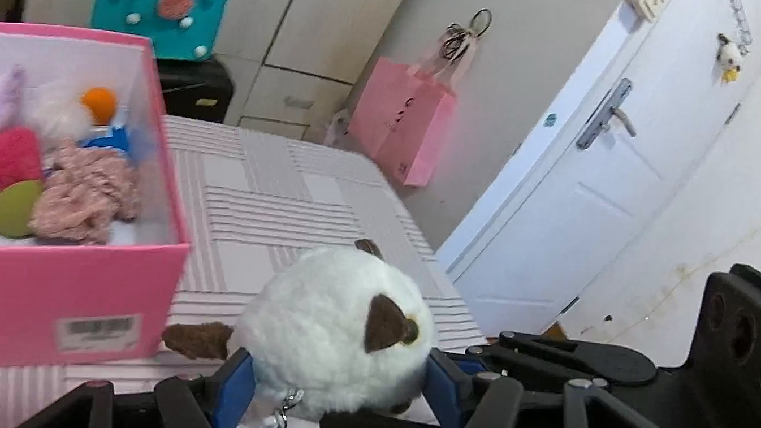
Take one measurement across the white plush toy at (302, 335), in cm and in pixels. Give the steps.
Physical span ≈ 5.4 cm
Endpoints: (272, 279), (343, 410)
Span in pixels = sqrt((343 - 272)^2 + (410 - 279)^2) = 149 px
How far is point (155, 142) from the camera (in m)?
0.267
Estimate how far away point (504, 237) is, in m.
1.084
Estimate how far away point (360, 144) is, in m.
1.185
